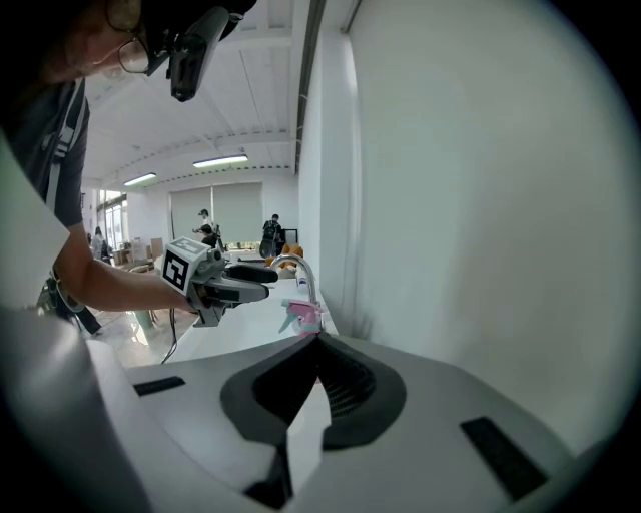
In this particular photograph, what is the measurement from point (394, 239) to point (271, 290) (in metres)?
0.67

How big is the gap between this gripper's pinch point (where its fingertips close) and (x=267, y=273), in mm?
184

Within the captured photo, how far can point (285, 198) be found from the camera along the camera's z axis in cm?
349.3

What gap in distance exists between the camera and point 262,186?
3371 millimetres

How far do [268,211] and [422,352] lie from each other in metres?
3.82

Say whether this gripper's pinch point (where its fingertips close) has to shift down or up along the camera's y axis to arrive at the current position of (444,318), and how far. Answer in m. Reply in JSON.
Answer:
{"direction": "down", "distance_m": 0.078}

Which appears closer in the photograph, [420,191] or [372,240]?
[420,191]

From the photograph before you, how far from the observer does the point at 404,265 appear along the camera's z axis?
0.41m

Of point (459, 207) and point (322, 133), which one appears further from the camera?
point (322, 133)

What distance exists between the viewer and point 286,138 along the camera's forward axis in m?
2.12

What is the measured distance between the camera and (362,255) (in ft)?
2.22

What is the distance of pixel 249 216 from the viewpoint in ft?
11.53

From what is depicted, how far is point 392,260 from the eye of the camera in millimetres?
463

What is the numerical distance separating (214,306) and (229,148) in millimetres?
3221

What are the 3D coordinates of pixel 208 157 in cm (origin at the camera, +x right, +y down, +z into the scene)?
(-227.8, -205.0, 231.2)

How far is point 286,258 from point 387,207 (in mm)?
362

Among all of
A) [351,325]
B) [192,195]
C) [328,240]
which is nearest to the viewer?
[328,240]

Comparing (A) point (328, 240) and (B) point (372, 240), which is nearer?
(B) point (372, 240)

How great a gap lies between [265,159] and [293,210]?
1.37 m

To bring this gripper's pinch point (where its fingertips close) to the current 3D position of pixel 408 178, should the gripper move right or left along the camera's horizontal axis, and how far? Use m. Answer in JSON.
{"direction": "right", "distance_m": 0.244}

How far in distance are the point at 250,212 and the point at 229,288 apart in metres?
3.87

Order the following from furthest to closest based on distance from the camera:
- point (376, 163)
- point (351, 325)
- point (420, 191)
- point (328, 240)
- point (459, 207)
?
point (351, 325)
point (328, 240)
point (376, 163)
point (420, 191)
point (459, 207)

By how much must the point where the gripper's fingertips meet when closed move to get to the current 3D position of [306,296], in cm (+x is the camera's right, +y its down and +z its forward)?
(-6.3, 12.9, 61.9)

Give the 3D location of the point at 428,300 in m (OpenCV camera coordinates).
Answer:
(0.261, 0.101, 0.318)

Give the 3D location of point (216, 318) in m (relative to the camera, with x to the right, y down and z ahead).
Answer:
(-0.186, 0.106, 0.229)

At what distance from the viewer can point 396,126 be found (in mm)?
345

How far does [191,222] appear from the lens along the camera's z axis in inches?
129.72
